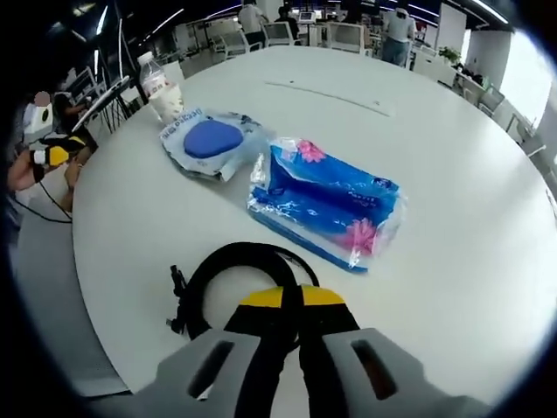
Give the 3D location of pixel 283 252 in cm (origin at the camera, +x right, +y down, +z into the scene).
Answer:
(0.4, 3.6, 15.0)

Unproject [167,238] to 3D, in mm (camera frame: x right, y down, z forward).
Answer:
(-120, 32, 174)

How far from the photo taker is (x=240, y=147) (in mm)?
222

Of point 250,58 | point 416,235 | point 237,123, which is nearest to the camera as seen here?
point 416,235

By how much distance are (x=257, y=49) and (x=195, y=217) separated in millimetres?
3245

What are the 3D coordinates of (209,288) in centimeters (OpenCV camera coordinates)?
(-6.1, 6.9, 14.4)

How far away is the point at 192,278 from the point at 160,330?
73 mm

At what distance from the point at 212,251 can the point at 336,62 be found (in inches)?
25.96

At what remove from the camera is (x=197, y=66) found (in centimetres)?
315.6

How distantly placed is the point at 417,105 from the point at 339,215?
0.384 m

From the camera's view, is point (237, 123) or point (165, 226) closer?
point (165, 226)

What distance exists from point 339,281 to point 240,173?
6.06 inches

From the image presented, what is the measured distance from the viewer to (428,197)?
16.5cm

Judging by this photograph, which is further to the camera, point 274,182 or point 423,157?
point 423,157

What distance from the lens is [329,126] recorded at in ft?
0.797

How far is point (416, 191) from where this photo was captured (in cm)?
17.1

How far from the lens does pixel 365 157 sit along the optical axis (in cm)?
20.4

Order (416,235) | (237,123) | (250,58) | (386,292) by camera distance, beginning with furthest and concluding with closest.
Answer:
(250,58) → (237,123) → (416,235) → (386,292)

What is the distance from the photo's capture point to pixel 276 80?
1.211 ft

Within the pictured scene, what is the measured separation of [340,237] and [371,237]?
0.027 metres

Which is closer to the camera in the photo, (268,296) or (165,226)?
(268,296)

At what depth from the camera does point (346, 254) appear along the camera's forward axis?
0.472 feet

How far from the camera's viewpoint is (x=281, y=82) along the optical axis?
0.354 meters
